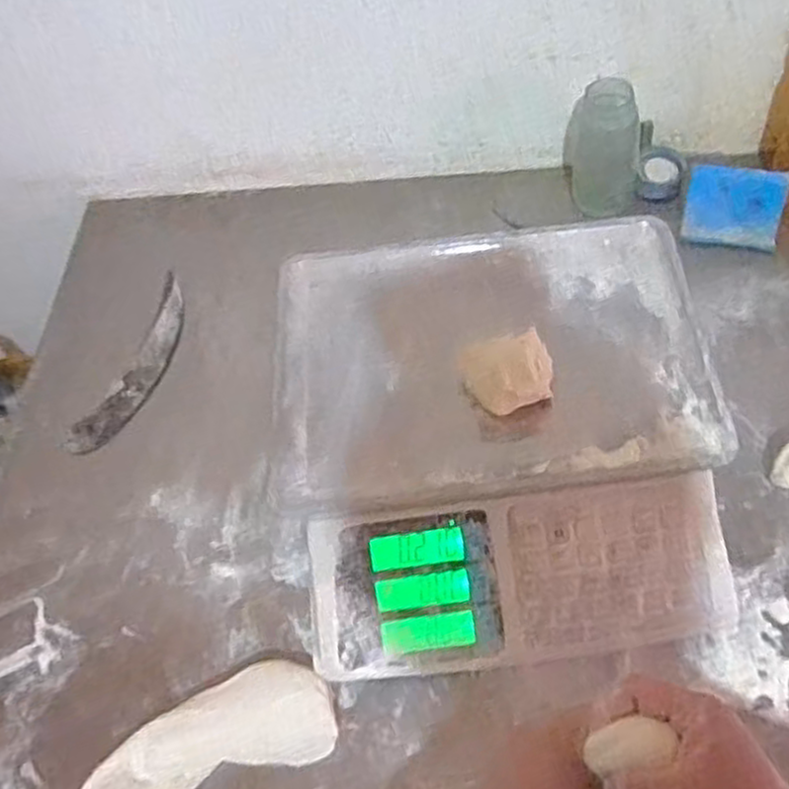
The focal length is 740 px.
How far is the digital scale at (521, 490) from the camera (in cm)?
60.4
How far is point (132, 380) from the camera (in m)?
0.72
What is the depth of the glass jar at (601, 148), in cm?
76.7
